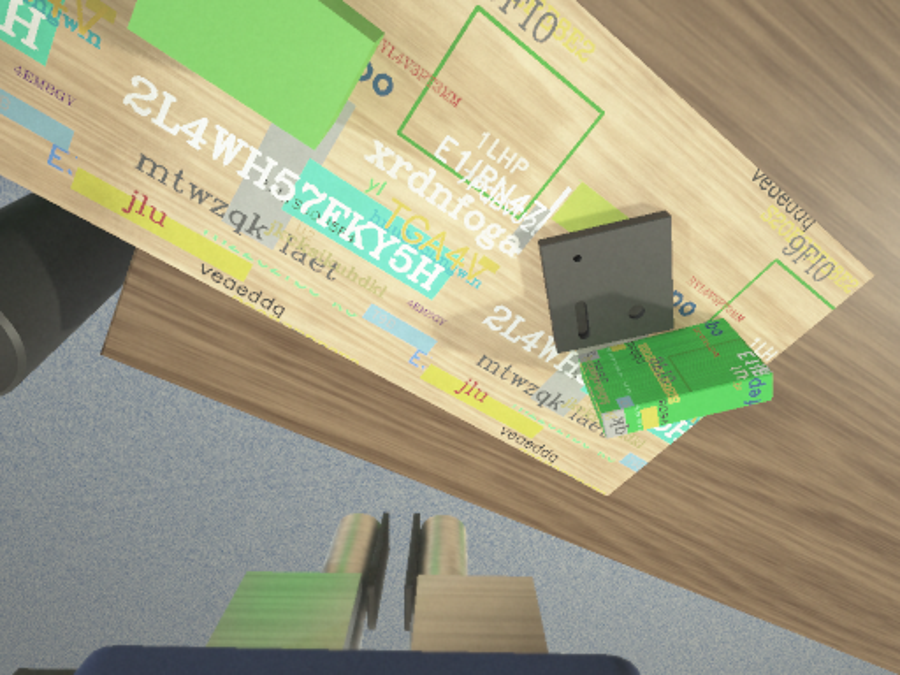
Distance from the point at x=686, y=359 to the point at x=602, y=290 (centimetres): 6.4
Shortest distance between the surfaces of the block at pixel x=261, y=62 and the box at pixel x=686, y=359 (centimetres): 20.0
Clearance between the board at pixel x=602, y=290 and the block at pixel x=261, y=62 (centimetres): 12.5
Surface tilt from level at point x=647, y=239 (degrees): 0
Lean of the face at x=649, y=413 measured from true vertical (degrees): 89
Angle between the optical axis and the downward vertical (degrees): 32
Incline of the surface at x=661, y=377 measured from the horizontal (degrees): 90
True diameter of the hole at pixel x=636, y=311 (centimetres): 1.0
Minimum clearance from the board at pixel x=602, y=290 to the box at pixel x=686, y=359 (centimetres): 0.7
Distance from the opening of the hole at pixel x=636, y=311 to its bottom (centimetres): 0.4
